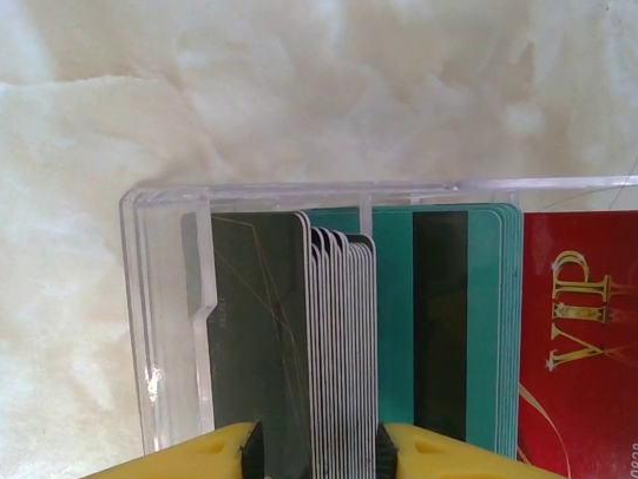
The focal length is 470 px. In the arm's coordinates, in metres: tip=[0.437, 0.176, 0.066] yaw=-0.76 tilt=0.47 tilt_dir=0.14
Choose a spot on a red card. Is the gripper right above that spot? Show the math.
Red card: at (607, 276)
Where the gripper would land: (321, 444)
Gap right in the picture ≈ 0.074 m
Gap up in the picture ≈ 0.031 m
Picture right, in the arm's axes = (cos(yaw), sin(yaw)) = (cos(-0.76), sin(-0.76)) = (0.725, -0.689)
Picture up, in the arm's axes = (-sin(yaw), cos(yaw)) = (0.689, 0.725)
Move = gap right × picture right + gap up × picture up = 0.074 × (0.725, -0.689) + 0.031 × (0.689, 0.725) = (0.075, -0.029) m
New position = tip + move = (0.437, 0.176) + (0.075, -0.029) = (0.512, 0.147) m
Length of the move = √(0.075² + (-0.029)²) = 0.080 m
Lined up (within 0.02 m)? 0.080 ≥ 0.02, so no
